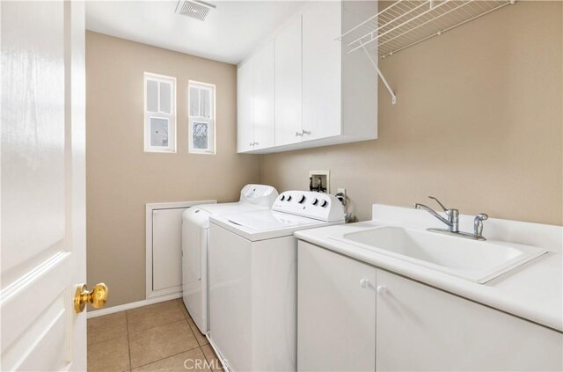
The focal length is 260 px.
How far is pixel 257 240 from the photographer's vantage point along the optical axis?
1414mm

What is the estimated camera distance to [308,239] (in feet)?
4.58

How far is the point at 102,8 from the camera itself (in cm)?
198

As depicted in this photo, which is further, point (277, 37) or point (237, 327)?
point (277, 37)

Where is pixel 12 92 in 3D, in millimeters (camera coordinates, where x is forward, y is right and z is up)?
(361, -369, 128)

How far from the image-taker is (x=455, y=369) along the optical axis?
2.60 feet

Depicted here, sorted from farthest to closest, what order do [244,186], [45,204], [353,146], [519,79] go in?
[244,186]
[353,146]
[519,79]
[45,204]

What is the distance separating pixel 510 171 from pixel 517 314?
0.82 m

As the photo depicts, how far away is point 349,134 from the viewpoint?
1649 millimetres

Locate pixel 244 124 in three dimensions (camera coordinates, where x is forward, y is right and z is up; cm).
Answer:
(281, -40, 66)

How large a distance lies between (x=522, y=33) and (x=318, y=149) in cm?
140

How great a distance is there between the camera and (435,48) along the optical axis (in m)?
1.48

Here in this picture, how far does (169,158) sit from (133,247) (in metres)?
0.93

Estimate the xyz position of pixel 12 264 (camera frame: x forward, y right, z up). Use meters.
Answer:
(0.37, -0.38, -0.11)

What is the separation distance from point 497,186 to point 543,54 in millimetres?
582

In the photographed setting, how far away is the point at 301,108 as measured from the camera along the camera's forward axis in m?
1.90

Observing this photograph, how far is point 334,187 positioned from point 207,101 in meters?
1.77

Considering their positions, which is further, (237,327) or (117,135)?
(117,135)

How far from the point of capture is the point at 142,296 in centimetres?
257

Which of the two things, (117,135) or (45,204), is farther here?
(117,135)

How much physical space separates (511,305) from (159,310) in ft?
8.78

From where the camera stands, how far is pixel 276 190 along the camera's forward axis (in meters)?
2.73

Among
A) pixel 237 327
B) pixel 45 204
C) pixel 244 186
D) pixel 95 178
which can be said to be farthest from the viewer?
pixel 244 186
